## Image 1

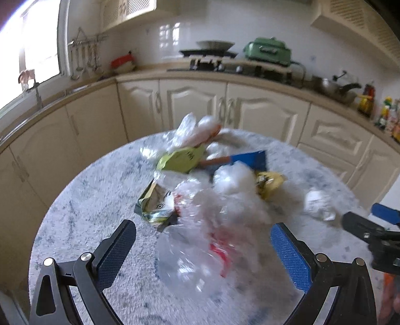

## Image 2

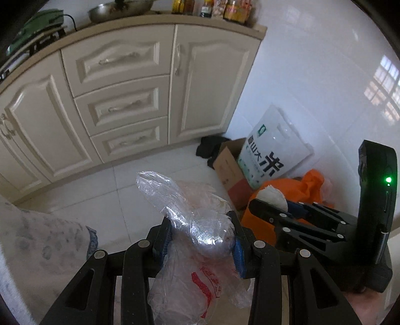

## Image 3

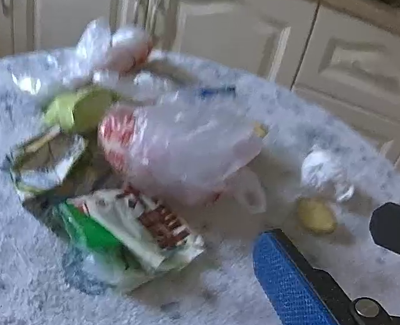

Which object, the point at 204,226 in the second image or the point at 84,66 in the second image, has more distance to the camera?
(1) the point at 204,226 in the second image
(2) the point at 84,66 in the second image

(2) the point at 84,66 in the second image

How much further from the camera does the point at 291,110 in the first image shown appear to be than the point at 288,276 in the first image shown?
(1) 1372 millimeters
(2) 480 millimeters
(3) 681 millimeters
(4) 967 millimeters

(2) 480 millimeters

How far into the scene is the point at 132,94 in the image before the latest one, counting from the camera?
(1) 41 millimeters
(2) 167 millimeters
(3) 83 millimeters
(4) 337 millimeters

(4) 337 millimeters

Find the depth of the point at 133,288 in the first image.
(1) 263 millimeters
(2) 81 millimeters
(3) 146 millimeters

(3) 146 millimeters

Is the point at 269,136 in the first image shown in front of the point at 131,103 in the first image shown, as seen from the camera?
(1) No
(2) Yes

(2) Yes

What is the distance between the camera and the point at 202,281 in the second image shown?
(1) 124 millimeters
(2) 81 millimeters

(2) 81 millimeters

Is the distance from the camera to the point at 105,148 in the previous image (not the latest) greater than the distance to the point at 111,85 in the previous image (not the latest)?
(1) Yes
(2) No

(1) Yes

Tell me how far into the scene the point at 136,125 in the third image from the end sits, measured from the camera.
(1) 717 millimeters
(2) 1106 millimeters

(2) 1106 millimeters

